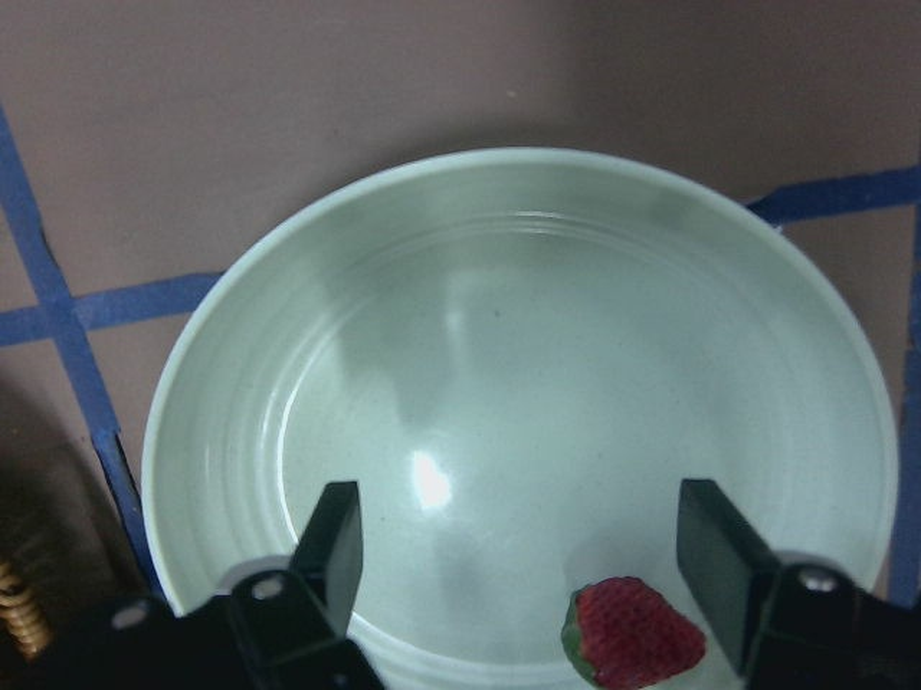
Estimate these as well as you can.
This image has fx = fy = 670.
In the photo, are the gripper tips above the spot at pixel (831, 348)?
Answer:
No
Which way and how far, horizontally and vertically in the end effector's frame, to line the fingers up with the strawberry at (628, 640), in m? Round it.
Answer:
Right by 0.03 metres, down by 0.05 metres
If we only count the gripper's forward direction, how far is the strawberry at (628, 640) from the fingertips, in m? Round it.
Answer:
About 0.02 metres
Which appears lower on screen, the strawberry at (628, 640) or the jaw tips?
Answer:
The strawberry at (628, 640)
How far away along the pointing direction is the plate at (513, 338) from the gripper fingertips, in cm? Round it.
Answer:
About 3 centimetres
